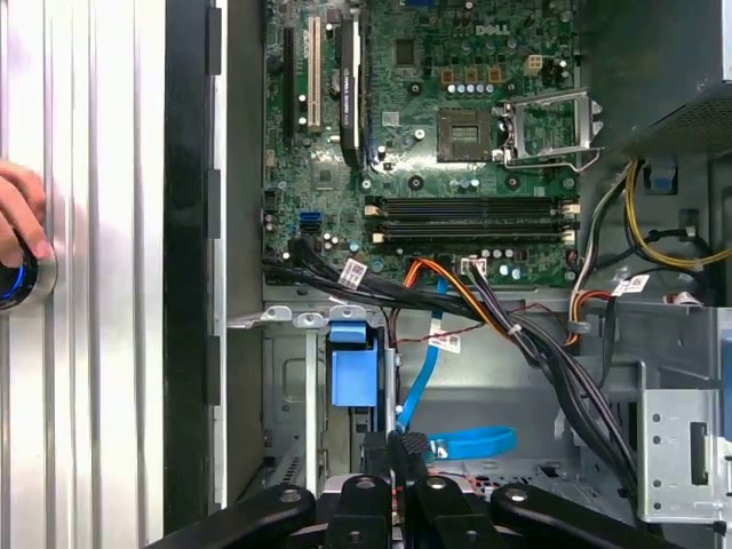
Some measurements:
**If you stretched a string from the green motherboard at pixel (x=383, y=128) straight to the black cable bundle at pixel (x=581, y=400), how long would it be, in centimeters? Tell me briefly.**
24.1 cm or so.

